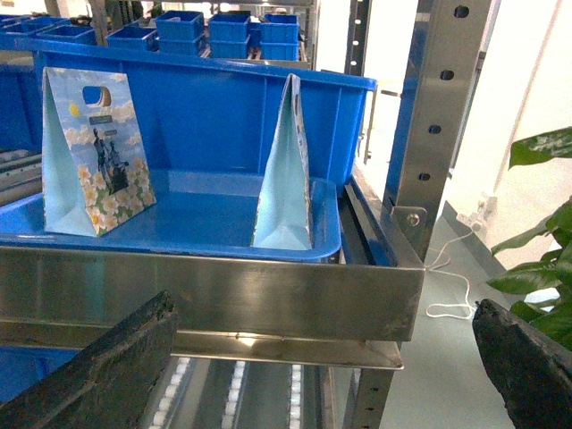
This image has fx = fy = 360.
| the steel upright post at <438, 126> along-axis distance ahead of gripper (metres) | 0.273 |
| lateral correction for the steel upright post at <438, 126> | right |
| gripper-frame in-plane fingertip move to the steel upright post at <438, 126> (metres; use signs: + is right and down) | [0.129, 0.024] |
